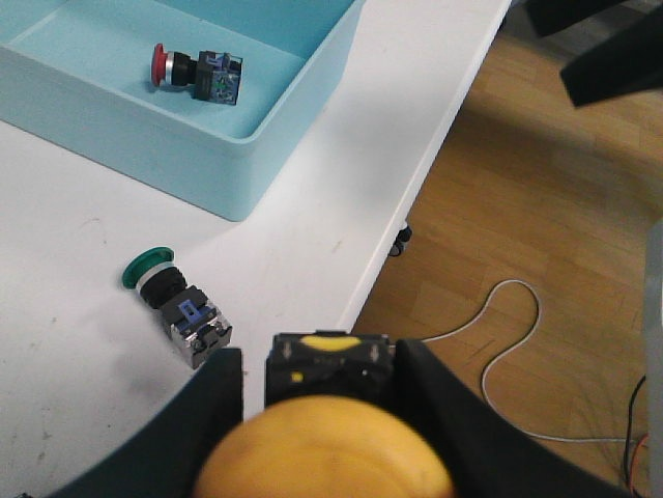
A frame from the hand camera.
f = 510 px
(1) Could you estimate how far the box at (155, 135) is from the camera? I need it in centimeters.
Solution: 35.4 centimeters.
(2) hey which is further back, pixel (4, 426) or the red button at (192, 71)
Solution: The red button at (192, 71).
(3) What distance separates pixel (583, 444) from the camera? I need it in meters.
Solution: 1.177 meters.
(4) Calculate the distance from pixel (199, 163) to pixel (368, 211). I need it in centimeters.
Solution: 14.5 centimeters.
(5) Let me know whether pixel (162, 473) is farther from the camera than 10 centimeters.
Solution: No.
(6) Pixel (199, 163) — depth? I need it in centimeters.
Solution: 35.7 centimeters.
